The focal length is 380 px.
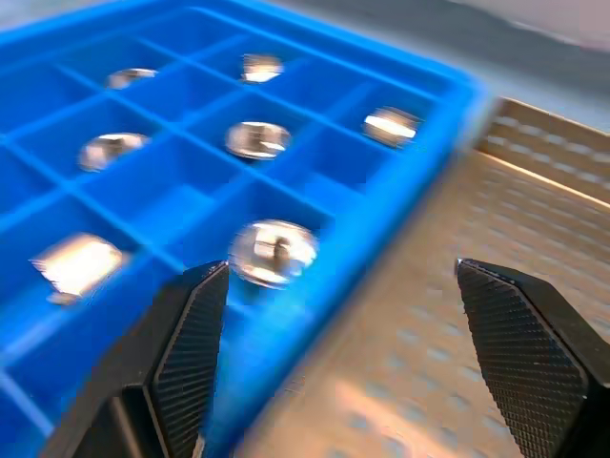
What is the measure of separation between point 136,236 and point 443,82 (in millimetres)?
194

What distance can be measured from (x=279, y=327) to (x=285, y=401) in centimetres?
5.3

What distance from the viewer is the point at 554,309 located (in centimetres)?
7.1

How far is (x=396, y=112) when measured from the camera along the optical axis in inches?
9.28

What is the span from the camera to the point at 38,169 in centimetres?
17.4

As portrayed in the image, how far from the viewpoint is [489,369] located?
0.284ft

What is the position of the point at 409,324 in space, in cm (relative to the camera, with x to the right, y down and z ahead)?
(5.3, 4.6, 18.1)

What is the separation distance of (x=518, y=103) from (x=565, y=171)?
0.184 ft

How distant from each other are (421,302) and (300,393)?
7.7cm

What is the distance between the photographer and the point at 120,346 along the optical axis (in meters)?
0.064

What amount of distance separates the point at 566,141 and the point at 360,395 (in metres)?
0.211

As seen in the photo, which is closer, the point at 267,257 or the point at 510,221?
the point at 267,257

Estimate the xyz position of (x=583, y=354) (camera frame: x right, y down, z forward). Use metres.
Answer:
(0.047, 0.021, 0.061)

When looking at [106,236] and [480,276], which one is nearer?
[480,276]

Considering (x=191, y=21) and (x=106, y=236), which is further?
(x=191, y=21)

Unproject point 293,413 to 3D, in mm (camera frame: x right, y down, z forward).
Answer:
(-2, 73, 148)

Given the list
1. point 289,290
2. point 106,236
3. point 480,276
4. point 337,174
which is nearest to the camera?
point 480,276

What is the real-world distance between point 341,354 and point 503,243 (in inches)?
5.03

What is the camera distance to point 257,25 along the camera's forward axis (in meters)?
0.265

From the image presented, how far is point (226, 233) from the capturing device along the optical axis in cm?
18.7

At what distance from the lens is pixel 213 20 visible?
0.899ft

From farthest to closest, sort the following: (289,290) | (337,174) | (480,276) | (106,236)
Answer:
(337,174), (106,236), (289,290), (480,276)

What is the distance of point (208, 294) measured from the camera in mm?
83
